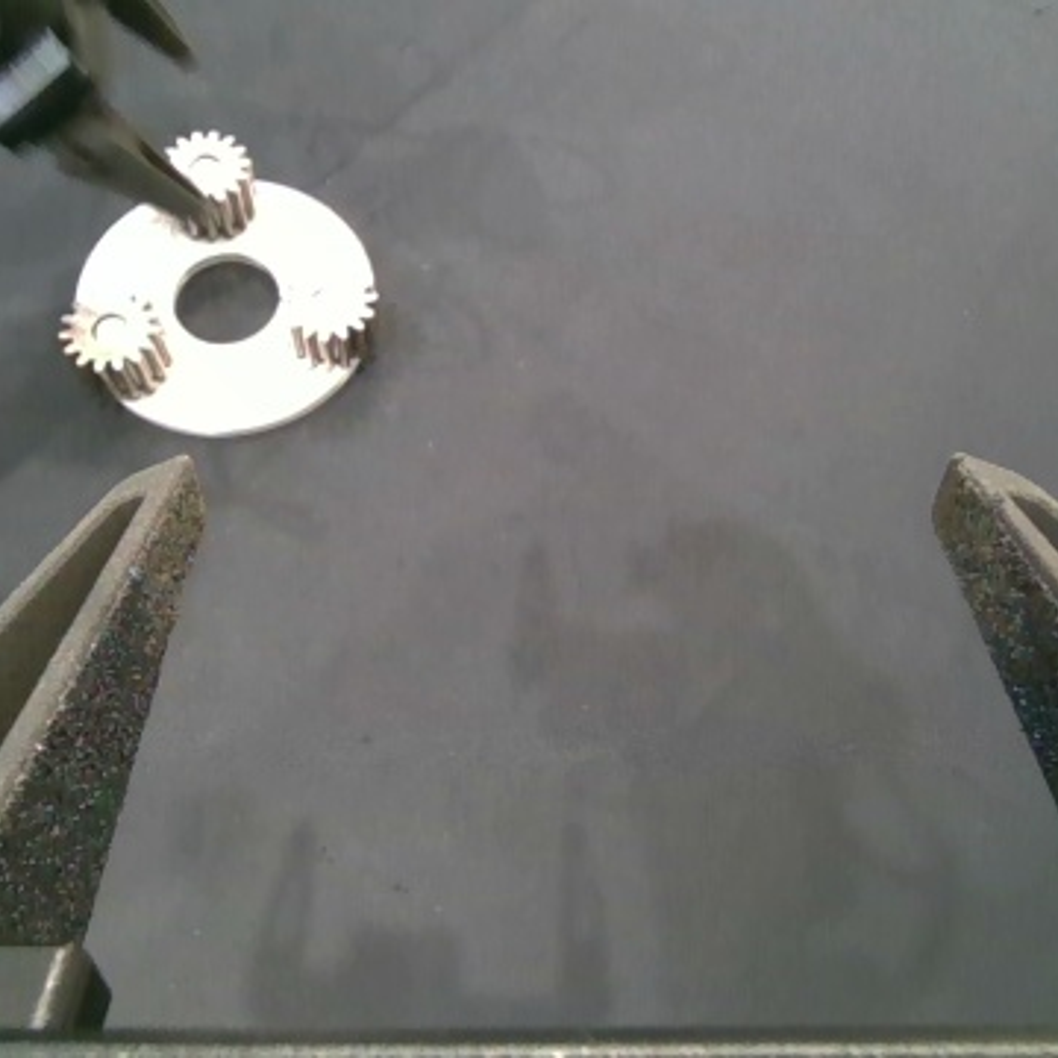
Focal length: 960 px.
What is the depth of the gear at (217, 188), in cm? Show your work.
True size ~ 4.8 cm
Edge pixels: (202, 134), (231, 236)
Apparent size = sqrt((231 - 202)**2 + (236 - 134)**2) = 106 px
Depth = focal length * true size / apparent size = 960 * 4.8 / 106 = 43.5 cm
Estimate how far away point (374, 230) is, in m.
0.476
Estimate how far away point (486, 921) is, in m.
0.364
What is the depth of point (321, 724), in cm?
38.8
